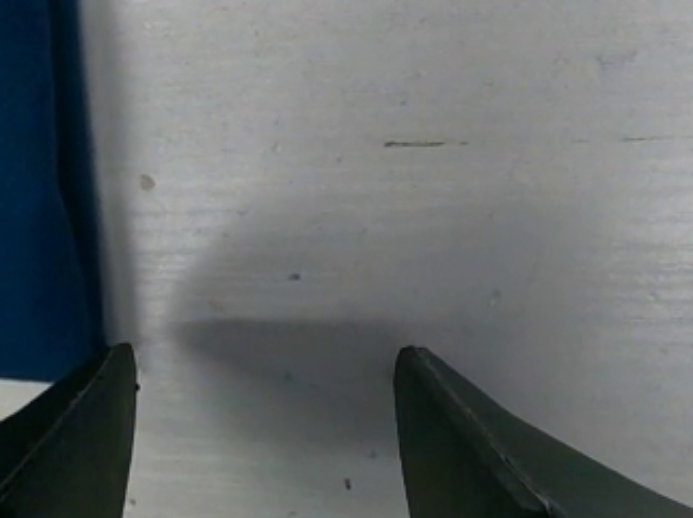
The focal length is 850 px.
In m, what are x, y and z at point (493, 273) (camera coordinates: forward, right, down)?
(0.146, 0.024, 0.002)

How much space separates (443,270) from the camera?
0.483 ft

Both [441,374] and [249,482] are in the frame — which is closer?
[441,374]

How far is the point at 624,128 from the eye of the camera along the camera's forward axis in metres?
0.14

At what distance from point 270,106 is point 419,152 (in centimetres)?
2.6

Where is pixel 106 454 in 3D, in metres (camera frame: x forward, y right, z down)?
(0.120, -0.035, 0.028)

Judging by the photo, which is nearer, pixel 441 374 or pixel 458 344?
pixel 441 374

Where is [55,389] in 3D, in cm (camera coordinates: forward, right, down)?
(11.7, -4.1, 1.9)

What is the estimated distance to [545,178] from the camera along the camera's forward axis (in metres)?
0.14

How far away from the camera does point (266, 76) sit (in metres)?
0.14

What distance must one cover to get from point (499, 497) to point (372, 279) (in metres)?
0.07

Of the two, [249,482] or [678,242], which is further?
[249,482]

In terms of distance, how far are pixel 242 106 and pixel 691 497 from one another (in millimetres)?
103

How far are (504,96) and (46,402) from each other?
0.273 feet

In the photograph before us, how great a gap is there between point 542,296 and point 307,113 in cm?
5.0

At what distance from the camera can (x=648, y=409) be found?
0.15 metres

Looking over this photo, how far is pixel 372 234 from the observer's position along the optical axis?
0.483ft

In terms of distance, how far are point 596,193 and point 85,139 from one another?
0.289ft

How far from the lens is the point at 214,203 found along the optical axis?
15.0 cm

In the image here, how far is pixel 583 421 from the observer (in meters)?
0.15

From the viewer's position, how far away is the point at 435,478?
0.385 feet
